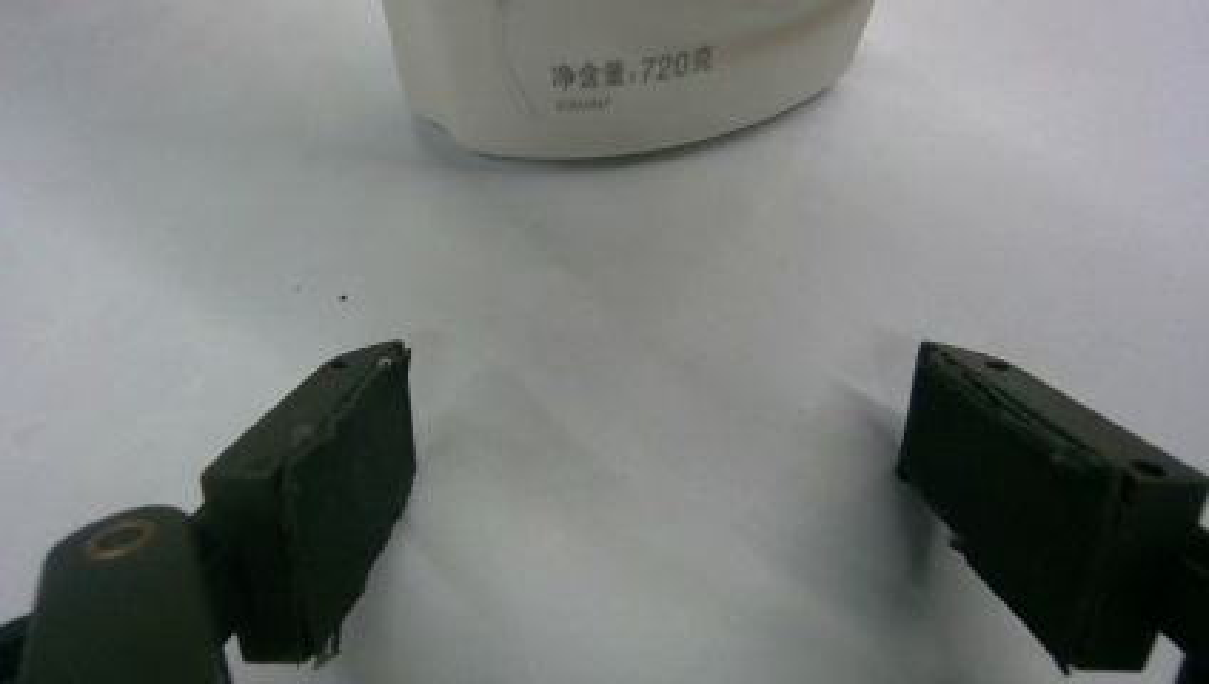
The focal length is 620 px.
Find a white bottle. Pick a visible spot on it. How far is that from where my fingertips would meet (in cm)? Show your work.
Where the fingertips would meet: pixel (652, 377), depth: about 11.2 cm
White bottle: pixel (551, 78), depth: about 10.8 cm
Forward = object depth - fingertip depth = 10.8 - 11.2 = -0.4 cm
Right of the fingertips: about -1.8 cm
Down from the fingertips: about -5.3 cm
Distance = sqrt(forward^2 + right^2 + down^2) = sqrt((-0.4)^2 + (-1.8)^2 + (-5.3)^2) = 5.6 cm
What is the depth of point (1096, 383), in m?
0.108
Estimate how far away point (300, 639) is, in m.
0.063
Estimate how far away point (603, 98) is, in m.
0.113
